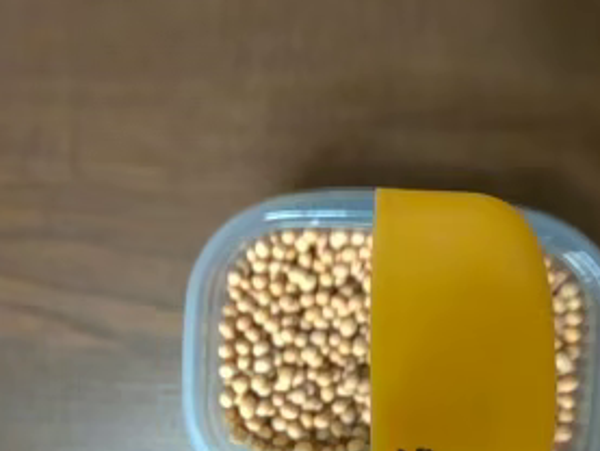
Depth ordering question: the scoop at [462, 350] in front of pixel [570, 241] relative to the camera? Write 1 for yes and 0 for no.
1

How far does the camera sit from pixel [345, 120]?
12.8 inches

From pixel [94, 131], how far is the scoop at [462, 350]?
10.7 inches

